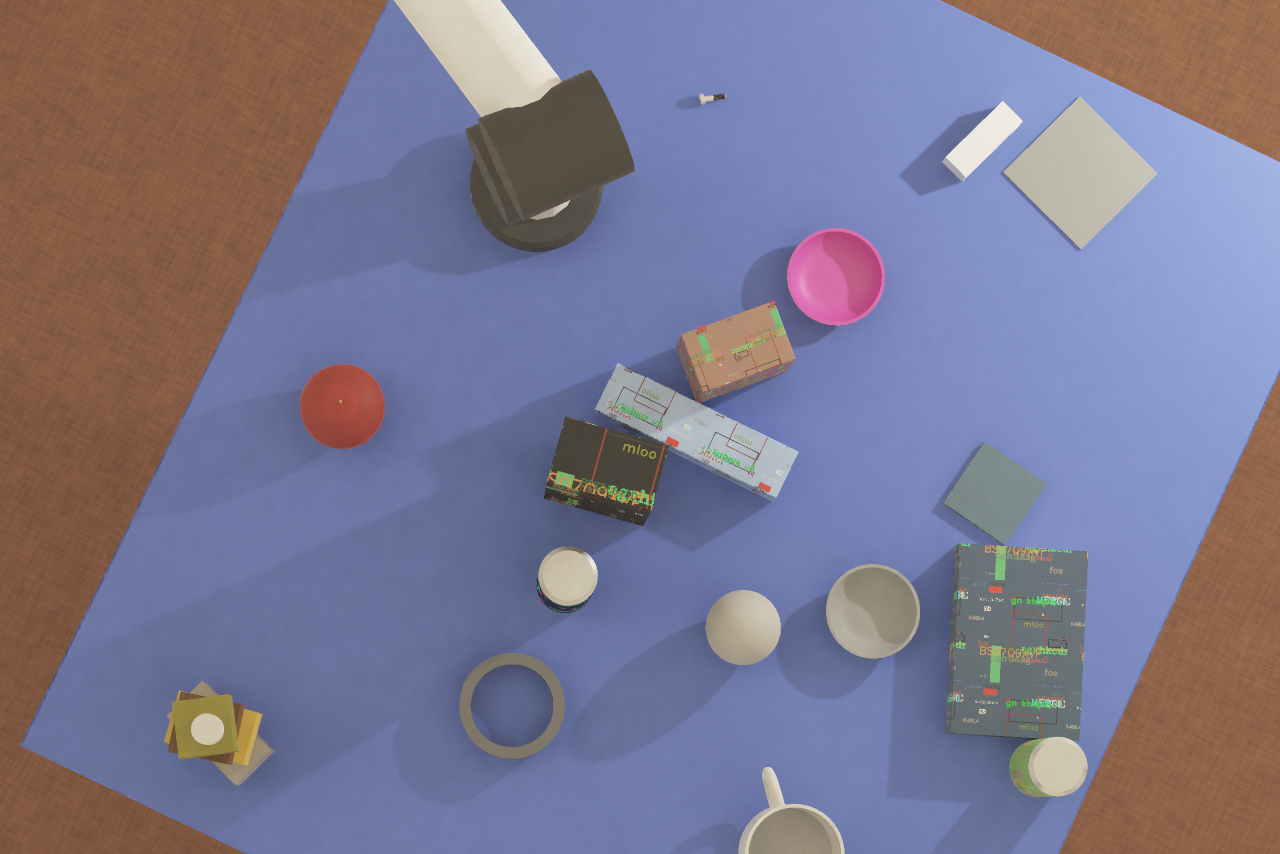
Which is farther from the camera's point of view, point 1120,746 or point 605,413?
point 1120,746

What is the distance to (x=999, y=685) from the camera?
11.464 feet

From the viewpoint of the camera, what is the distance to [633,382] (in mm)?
3505

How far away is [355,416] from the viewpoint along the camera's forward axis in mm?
3461

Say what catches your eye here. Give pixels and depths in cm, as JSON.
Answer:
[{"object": "block", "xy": [982, 141], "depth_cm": 355.4}, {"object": "can", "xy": [1048, 767], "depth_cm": 338.9}]

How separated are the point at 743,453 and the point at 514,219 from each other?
323 mm

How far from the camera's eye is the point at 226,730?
10.698ft

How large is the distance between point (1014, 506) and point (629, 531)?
0.36m

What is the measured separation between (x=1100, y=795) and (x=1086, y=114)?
44.32 inches

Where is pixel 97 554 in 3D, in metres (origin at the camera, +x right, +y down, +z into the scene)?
(-0.630, 0.148, 4.420)

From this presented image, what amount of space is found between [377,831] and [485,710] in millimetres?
148

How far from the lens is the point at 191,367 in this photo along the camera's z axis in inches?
175.06

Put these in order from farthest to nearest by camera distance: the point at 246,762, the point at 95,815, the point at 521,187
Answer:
the point at 95,815
the point at 246,762
the point at 521,187

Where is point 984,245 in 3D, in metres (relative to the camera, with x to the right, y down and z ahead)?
(0.323, -0.170, 3.571)

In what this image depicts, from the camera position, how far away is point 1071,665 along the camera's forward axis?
349.9 cm

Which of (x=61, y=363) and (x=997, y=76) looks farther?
(x=61, y=363)

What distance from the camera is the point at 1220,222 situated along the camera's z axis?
11.753ft

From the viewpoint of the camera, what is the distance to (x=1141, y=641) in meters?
3.54
